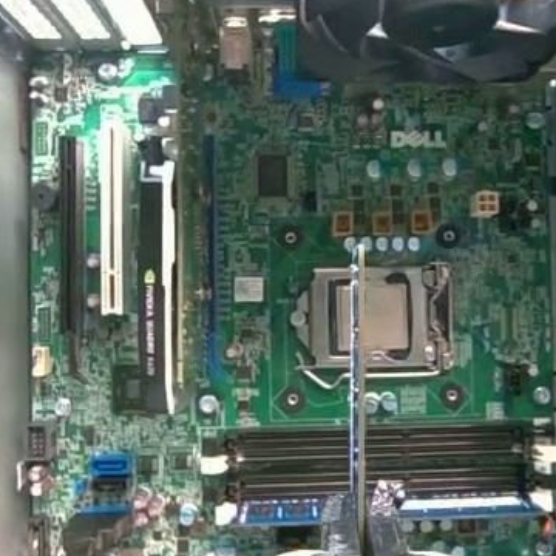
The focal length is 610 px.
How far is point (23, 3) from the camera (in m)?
0.239
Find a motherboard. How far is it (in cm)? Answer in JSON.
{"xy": [210, 388], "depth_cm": 28.4}
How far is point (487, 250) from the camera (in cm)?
29.2
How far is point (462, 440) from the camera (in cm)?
28.3
